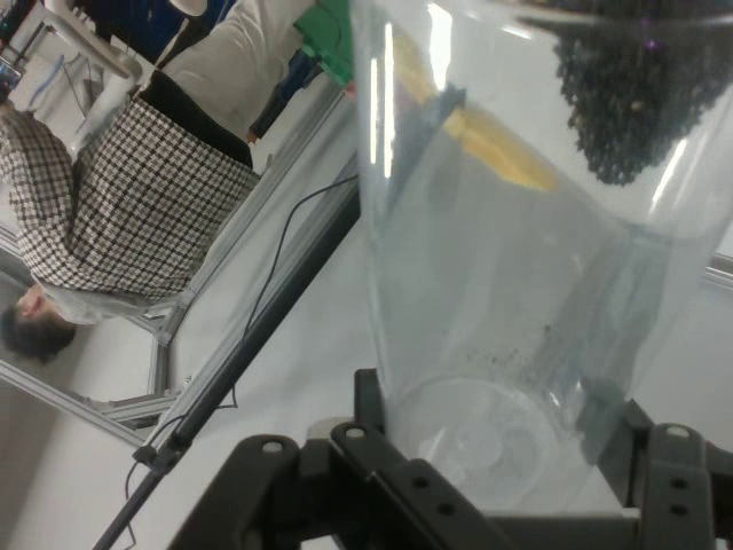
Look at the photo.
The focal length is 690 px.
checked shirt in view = yep
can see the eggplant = nope
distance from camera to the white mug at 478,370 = not found
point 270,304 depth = 0.7 m
